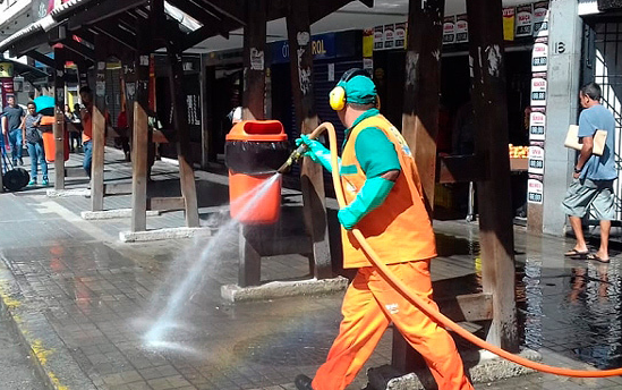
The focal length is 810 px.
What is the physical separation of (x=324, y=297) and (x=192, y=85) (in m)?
15.7

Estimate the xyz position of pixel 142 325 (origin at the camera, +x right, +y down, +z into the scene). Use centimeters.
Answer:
(-136, 105, 654)

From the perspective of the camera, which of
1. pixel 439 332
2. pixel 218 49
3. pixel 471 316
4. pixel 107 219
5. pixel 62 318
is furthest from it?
pixel 218 49

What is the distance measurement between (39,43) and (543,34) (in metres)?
9.04

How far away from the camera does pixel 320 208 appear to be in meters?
7.41

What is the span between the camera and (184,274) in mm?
8422

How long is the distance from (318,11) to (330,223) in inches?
174

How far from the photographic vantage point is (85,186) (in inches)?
655

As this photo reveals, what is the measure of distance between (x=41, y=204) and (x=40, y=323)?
8015 millimetres

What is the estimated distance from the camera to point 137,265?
887 centimetres

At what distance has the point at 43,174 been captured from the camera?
684 inches

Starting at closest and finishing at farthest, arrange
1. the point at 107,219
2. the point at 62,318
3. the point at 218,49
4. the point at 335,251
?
the point at 62,318 → the point at 335,251 → the point at 107,219 → the point at 218,49

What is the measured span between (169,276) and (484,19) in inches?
181

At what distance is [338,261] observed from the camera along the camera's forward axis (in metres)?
9.02

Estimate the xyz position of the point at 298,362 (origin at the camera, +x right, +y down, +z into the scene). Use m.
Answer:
(-0.09, 1.15, 5.59)

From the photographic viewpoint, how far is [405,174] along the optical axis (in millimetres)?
4383

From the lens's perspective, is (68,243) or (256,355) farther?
(68,243)

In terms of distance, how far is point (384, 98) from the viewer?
14137 mm

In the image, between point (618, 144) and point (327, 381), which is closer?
point (327, 381)

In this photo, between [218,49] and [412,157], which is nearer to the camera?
[412,157]

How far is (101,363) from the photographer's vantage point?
5635mm

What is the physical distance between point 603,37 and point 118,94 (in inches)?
787

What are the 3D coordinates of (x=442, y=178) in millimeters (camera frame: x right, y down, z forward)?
(817, -102, 5052)
